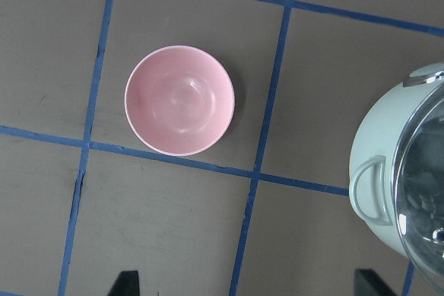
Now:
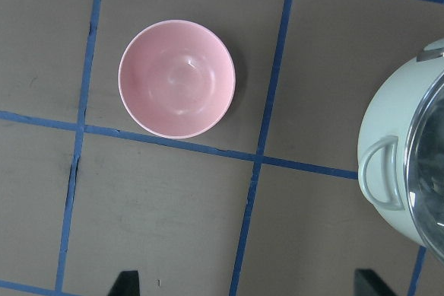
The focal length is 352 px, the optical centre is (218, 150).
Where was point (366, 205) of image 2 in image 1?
[358, 220]
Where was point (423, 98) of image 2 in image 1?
[408, 121]
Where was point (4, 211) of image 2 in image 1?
[9, 223]
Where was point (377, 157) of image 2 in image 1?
[366, 175]
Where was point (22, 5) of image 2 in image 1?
[34, 29]
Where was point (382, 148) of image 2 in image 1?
[371, 167]
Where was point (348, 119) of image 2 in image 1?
[340, 138]
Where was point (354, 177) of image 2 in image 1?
[346, 194]
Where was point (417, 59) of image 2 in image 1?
[403, 85]
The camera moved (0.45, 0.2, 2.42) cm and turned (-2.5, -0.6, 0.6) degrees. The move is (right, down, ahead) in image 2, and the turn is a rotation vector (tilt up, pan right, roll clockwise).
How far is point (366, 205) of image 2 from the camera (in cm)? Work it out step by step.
In image 1: (358, 220)
Lens distortion: small
Without the rotation = (358, 220) rotated by (2.5, 0.6, -0.6) degrees = (362, 203)
Disparity in x = 362 − 366 = -4 px, too small to triangulate
Depth ≈ 46.8 cm
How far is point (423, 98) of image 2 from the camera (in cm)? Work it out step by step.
In image 1: (408, 121)
Lens distortion: small
Without the rotation = (408, 121) rotated by (2.5, 0.6, -0.6) degrees = (413, 103)
Disparity in x = 413 − 423 = -10 px
Pixels from centre = 413 − 218 = 195 px
Depth = (focal length × move right − pixels from centre × move ahead) ÷ disparity = (352 × 0.45 − 195 × 2.42) ÷ (-10) = (158.4 − 471.9) ÷ (-10) = -313.5 ÷ (-10) = 31.4 cm
